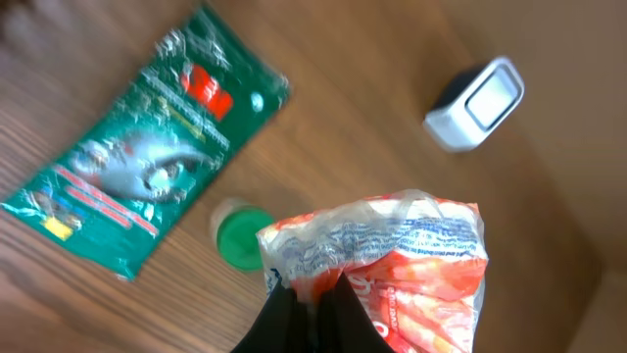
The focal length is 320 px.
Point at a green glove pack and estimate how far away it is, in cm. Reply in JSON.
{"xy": [108, 197], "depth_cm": 33.1}
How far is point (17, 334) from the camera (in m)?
0.32
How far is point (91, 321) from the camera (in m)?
0.35
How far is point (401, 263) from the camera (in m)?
0.10
